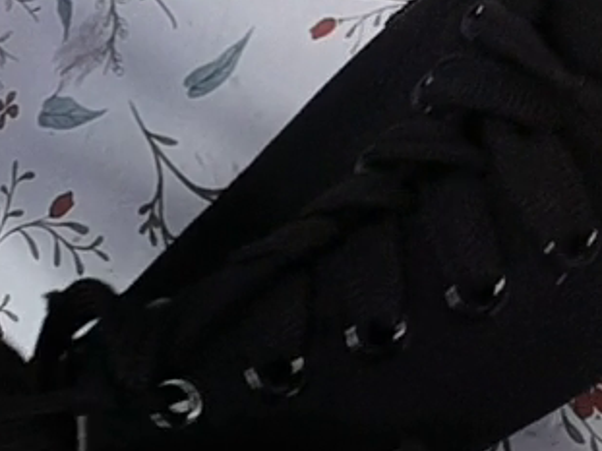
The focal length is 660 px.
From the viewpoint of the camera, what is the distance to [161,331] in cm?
10.2

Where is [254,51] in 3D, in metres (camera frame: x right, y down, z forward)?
(-0.013, -0.050, 0.185)

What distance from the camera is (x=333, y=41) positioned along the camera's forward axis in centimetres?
17.4

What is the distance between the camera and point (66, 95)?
8.43 inches

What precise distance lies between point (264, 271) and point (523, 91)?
0.051m

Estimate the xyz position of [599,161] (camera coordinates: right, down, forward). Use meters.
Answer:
(0.046, -0.009, 0.095)

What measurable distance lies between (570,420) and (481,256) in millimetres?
58

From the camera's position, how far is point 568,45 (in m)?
0.103

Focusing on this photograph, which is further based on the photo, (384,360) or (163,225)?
(163,225)

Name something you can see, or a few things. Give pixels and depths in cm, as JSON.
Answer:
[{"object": "shoe", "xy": [548, 173], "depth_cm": 9.8}]

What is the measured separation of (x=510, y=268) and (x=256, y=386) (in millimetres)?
43

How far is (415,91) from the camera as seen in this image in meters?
0.108

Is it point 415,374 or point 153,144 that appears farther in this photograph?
point 153,144

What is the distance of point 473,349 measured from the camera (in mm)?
99

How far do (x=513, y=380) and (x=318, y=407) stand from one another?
0.031 meters

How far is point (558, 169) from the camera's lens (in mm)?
97

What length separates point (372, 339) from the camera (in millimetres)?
99
